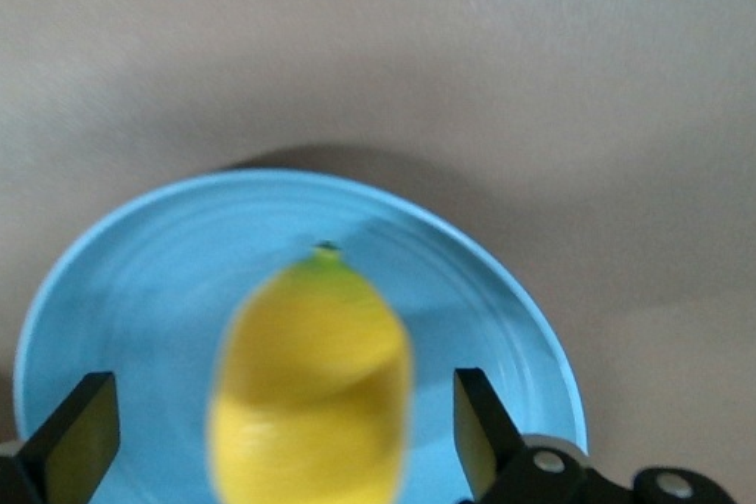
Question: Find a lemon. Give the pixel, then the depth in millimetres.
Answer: [314, 389], 160 mm

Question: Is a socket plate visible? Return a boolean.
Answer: False

